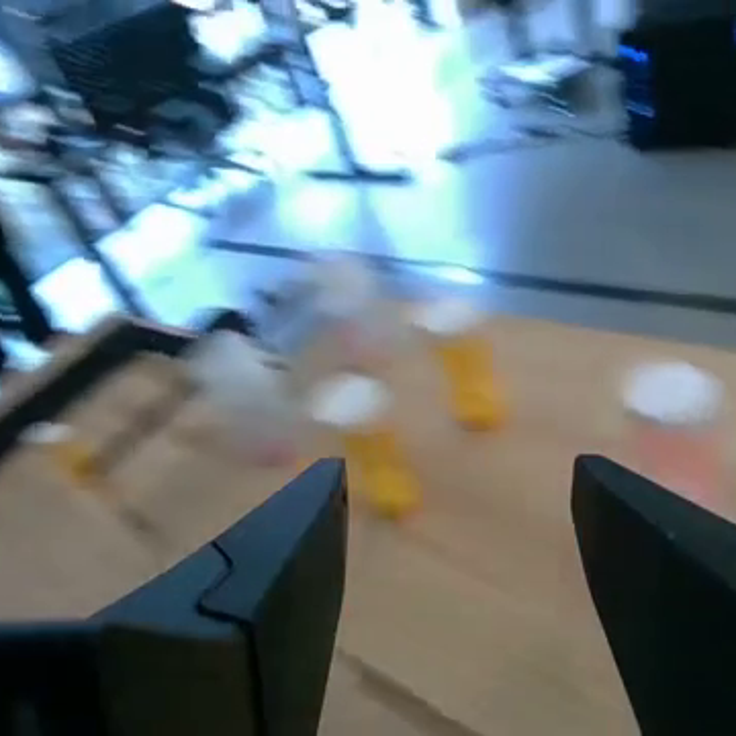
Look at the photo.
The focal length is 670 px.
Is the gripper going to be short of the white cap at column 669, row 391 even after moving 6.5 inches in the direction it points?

No.

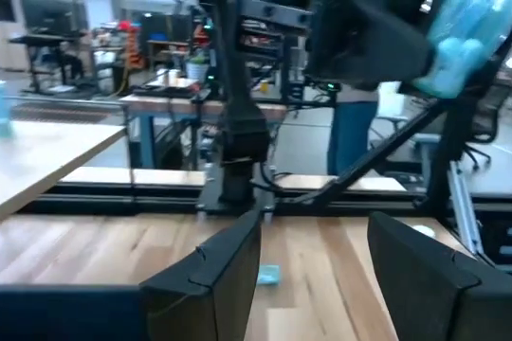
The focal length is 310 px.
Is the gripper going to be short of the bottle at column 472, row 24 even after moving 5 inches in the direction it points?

No.

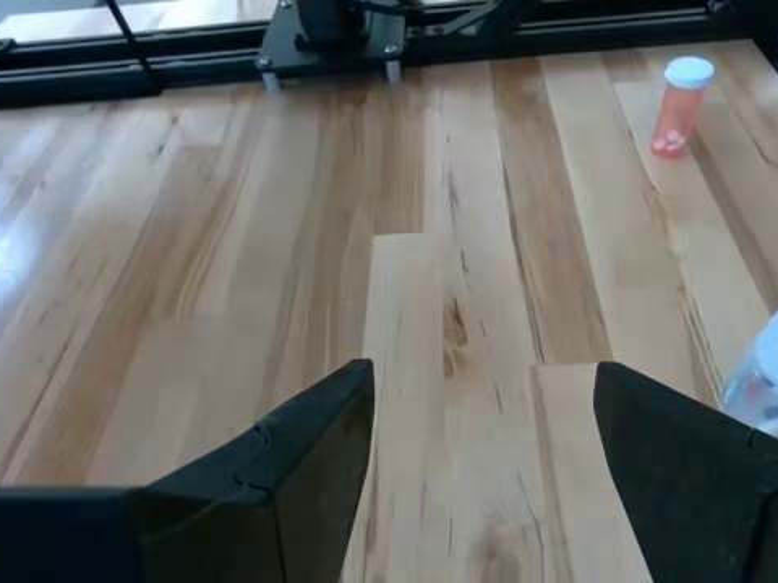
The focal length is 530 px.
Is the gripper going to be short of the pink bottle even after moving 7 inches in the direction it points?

Yes.

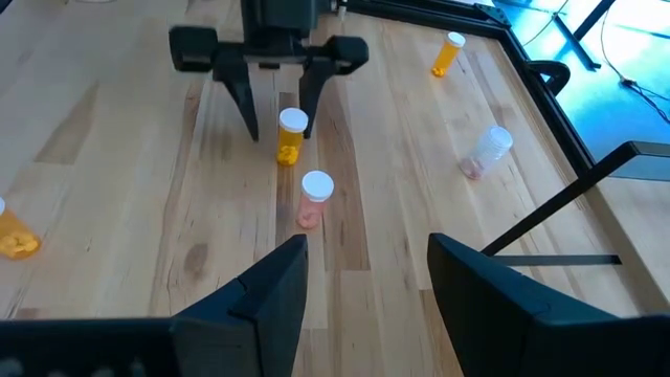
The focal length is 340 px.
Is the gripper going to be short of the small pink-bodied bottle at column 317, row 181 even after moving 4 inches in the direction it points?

Yes.

